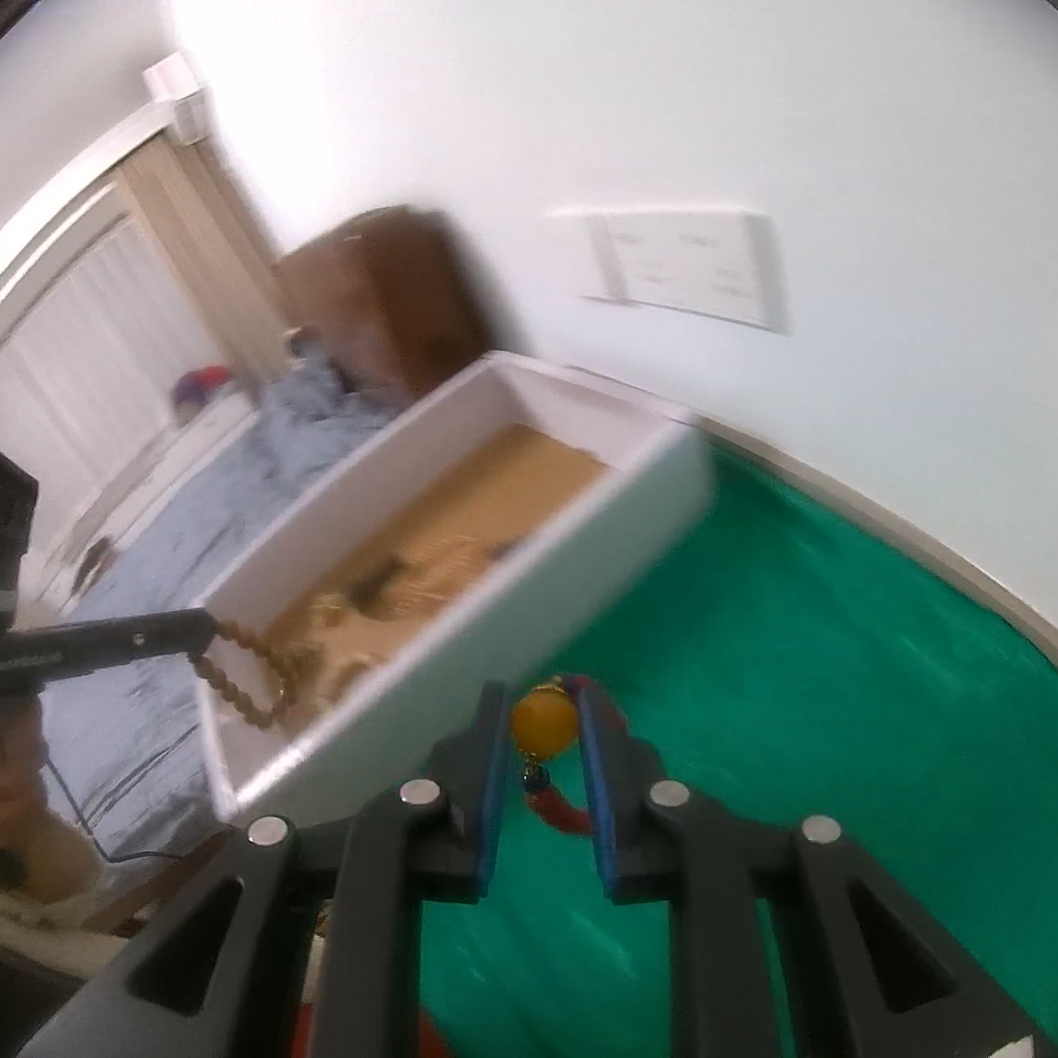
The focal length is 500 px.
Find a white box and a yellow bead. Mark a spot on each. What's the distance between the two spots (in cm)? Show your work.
White box: pixel (543, 592), depth ≈ 36.3 cm
Yellow bead: pixel (543, 721), depth ≈ 11.5 cm
Offset across the image ≈ 1.6 cm
Depth offset = 36.3 - 11.5 = 24.8 cm
Distance = sqrt(offset across the image^2 + depth offset^2) = sqrt(1.6^2 + 24.8^2) = 24.9 cm
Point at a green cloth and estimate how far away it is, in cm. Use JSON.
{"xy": [796, 670], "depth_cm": 31.7}
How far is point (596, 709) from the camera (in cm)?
10.4
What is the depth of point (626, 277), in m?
0.394
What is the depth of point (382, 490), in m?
0.578
